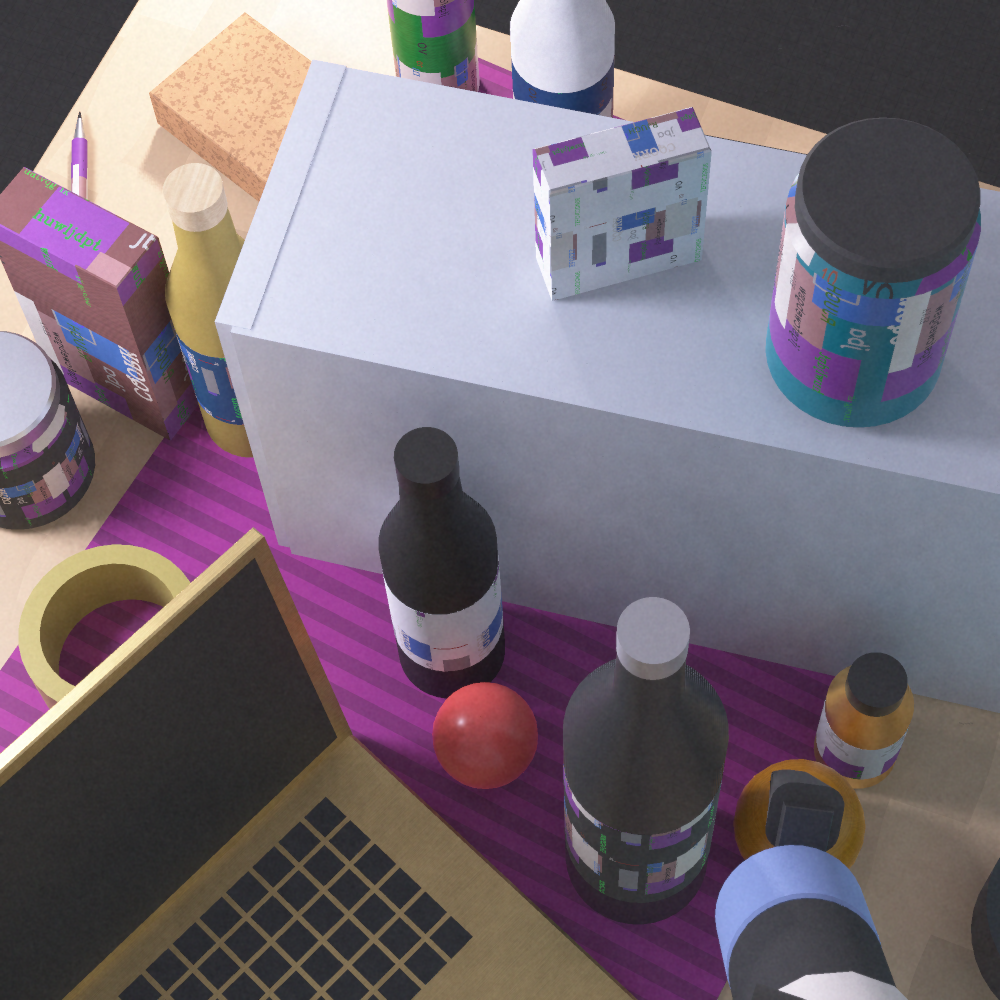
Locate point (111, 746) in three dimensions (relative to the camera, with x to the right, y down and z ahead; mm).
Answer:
(-182, 116, 1016)

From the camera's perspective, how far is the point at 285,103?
4.426 feet

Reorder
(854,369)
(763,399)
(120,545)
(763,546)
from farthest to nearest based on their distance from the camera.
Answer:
1. (120,545)
2. (763,546)
3. (763,399)
4. (854,369)

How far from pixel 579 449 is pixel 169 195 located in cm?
24.3

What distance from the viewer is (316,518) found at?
1.192m

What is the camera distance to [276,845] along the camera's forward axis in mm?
1153

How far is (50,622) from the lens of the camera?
1194 millimetres

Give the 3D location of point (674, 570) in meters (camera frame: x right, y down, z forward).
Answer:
(0.091, 0.037, 1.132)

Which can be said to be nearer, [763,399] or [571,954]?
[763,399]

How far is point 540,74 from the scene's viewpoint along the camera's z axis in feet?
4.046

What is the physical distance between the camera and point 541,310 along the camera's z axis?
1026 mm

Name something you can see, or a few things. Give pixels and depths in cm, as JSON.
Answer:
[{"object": "box", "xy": [621, 202], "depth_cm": 97.2}, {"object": "ball", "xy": [485, 735], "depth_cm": 113.1}]

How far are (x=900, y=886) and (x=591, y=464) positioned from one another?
0.294 m

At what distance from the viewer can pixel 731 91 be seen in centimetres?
216.0

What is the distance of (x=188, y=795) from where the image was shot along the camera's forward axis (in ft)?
3.578

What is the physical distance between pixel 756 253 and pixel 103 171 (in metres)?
0.512

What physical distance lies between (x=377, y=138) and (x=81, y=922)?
0.419 metres

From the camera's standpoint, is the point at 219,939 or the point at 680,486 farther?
the point at 219,939
